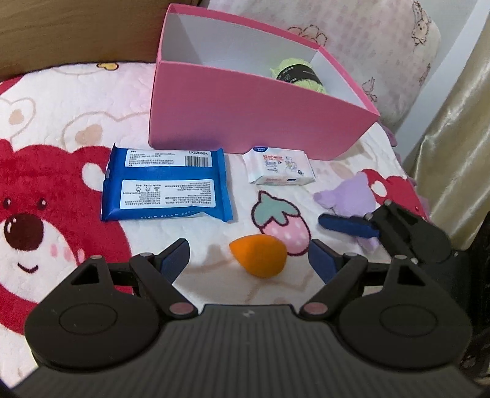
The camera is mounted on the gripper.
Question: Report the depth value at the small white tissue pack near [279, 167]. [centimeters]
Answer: Depth: 27.0 cm.

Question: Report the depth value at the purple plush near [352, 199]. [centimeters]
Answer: Depth: 27.0 cm.

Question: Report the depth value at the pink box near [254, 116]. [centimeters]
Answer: Depth: 22.7 cm.

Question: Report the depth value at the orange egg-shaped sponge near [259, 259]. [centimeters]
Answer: Depth: 19.5 cm.

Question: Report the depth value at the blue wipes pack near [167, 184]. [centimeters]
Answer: Depth: 20.8 cm.

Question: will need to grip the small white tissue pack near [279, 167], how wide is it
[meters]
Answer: The small white tissue pack near [279, 167]: about 0.047 m.

